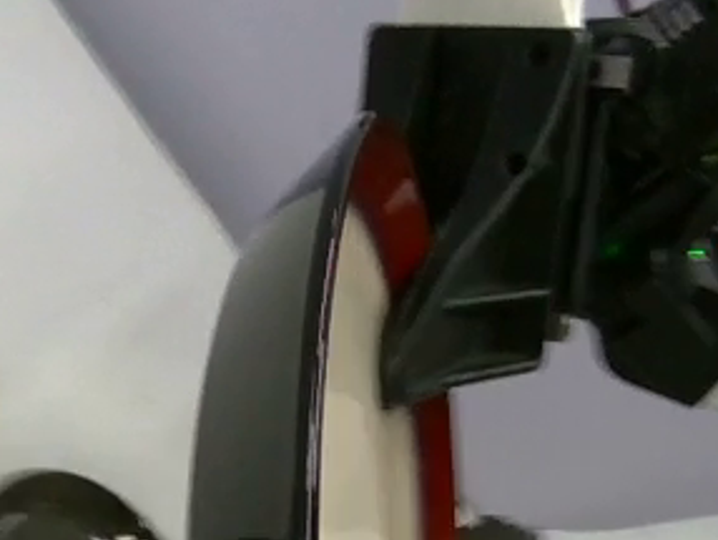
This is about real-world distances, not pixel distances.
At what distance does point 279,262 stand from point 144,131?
2.196 ft

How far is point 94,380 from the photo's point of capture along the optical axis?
57.3 cm

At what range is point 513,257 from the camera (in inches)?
11.30

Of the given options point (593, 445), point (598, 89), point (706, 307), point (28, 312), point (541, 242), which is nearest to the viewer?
point (541, 242)

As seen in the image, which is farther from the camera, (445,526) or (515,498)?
(515,498)

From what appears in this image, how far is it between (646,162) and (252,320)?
0.229m

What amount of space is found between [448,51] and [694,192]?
0.106m

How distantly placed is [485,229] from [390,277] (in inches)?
1.22

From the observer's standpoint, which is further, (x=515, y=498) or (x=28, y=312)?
(x=515, y=498)

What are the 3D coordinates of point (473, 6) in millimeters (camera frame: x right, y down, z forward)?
(34, -79, 315)

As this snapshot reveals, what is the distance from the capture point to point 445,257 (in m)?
0.273

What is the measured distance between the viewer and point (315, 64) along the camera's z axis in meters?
0.814

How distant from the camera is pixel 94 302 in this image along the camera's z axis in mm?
616

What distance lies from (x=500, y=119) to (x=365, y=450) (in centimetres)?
10.7

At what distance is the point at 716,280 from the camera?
1.317 ft

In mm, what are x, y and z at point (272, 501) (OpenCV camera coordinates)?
(-12, 32, 132)

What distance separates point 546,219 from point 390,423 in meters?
0.076

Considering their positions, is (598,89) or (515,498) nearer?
(598,89)

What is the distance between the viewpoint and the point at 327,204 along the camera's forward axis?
16.5 centimetres

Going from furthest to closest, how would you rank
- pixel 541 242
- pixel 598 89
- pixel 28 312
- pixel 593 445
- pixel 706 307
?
pixel 593 445
pixel 28 312
pixel 706 307
pixel 598 89
pixel 541 242

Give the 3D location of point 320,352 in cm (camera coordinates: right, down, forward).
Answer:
(-0.6, 1.2, 14.0)

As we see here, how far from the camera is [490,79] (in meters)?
0.299

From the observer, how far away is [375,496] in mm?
245
